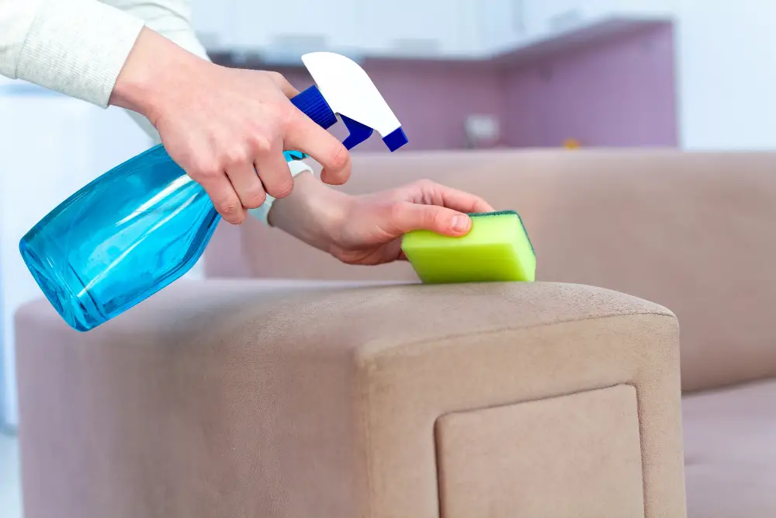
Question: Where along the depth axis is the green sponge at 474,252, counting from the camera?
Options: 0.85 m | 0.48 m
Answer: 0.85 m

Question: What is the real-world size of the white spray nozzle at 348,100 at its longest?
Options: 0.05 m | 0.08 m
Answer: 0.08 m

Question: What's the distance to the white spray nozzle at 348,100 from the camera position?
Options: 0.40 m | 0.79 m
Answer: 0.79 m

